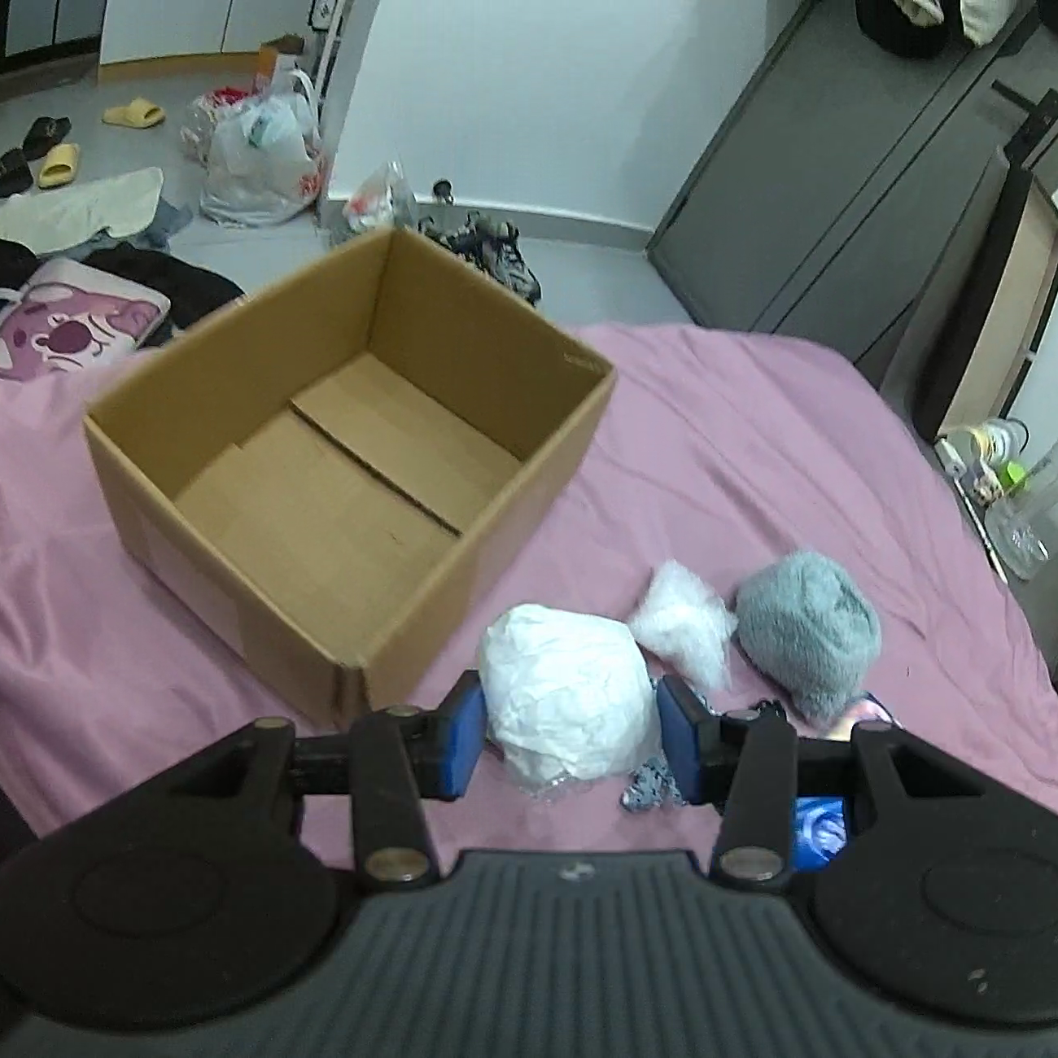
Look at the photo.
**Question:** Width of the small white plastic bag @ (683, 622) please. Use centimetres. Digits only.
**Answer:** 6.0

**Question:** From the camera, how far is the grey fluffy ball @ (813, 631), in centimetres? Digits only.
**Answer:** 30.3

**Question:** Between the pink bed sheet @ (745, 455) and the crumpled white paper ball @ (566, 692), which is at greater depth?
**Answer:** pink bed sheet

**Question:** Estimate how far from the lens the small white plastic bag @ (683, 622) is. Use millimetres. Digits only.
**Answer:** 307

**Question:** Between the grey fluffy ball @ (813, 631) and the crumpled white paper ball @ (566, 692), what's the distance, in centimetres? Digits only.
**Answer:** 21.6

